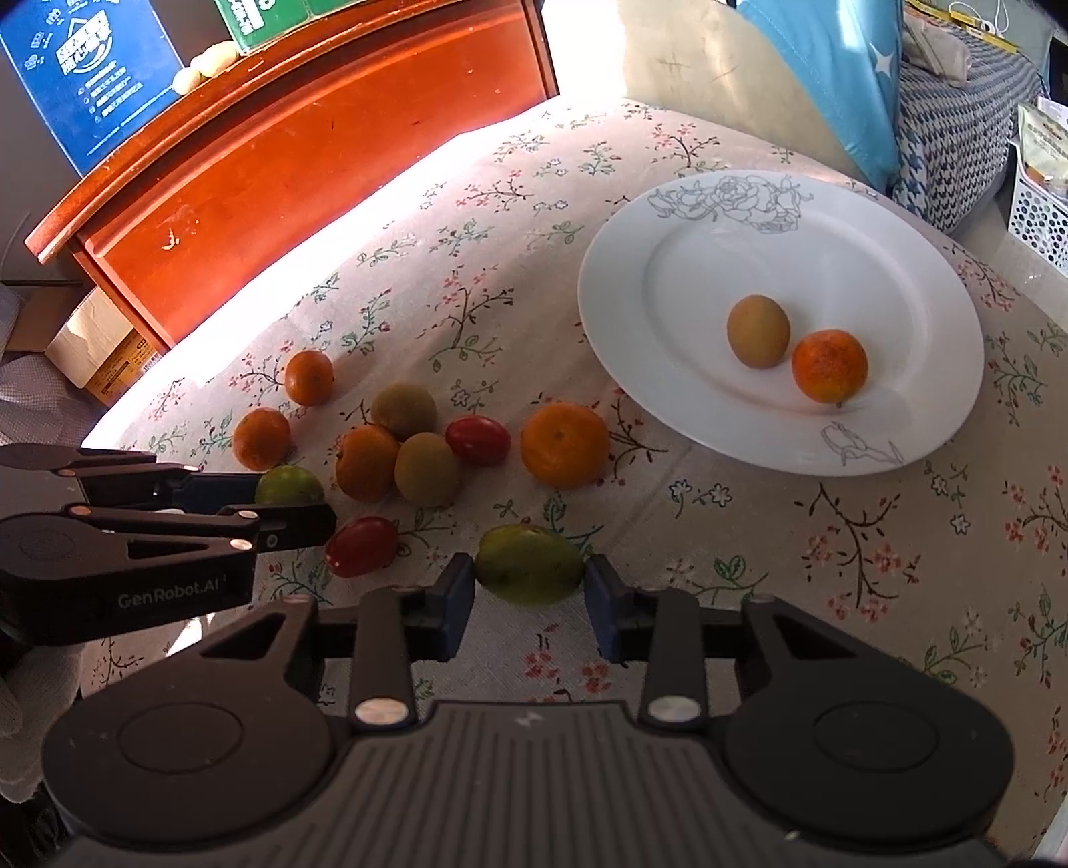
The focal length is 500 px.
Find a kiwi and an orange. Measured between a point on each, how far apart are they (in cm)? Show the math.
Kiwi: at (428, 468), depth ≈ 18.9 cm
Orange: at (561, 438), depth ≈ 17.7 cm
Gap across the image ≈ 5.2 cm
Depth gap = 18.9 - 17.7 = 1.2 cm
Straight-line distance = sqrt(gap across the image^2 + depth gap^2) = sqrt(5.2^2 + 1.2^2) = 5.3 cm
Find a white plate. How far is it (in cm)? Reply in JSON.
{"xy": [665, 272], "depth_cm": 23.3}
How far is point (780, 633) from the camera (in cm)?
7.2
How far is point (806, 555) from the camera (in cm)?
15.5
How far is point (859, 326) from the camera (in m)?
0.189
